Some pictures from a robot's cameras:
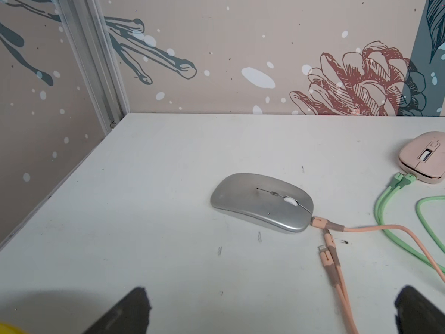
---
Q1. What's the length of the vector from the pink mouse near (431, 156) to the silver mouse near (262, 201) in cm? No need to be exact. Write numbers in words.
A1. Twenty-two centimetres.

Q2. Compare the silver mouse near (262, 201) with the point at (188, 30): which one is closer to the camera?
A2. The silver mouse near (262, 201).

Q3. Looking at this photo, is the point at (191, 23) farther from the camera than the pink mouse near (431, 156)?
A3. Yes.

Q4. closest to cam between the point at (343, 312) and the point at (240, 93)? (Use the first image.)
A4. The point at (343, 312).

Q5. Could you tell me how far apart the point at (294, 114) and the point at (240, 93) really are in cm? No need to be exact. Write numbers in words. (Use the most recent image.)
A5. Eleven centimetres.

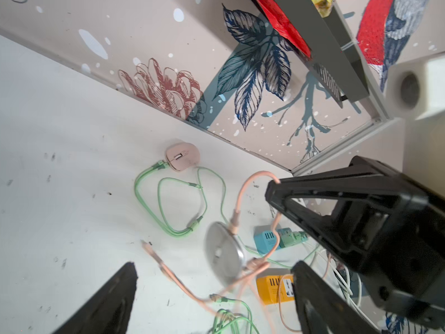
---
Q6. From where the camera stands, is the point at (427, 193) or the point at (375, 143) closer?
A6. The point at (427, 193).

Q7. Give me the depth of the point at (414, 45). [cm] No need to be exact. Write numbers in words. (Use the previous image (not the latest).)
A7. Thirty-eight centimetres.

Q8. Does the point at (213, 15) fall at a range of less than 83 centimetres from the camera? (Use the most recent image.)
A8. Yes.

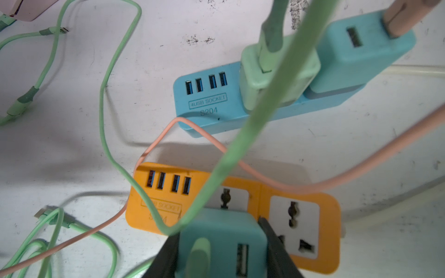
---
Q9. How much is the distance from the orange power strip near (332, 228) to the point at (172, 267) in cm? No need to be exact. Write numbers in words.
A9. Ten centimetres.

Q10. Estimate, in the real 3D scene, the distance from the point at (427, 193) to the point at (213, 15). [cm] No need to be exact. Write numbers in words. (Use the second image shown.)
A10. Forty-six centimetres.

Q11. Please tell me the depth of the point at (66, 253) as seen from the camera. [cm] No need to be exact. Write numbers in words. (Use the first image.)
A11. Twenty-seven centimetres.

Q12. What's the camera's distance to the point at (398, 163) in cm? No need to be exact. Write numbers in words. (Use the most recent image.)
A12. Fourteen centimetres.

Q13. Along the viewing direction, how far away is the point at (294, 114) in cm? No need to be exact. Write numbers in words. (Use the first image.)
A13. Forty-eight centimetres.

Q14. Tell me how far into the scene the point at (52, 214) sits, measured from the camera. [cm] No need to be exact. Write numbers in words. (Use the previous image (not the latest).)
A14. Twenty-five centimetres.

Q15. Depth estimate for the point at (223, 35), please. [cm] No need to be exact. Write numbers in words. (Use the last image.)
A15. Eighteen centimetres.

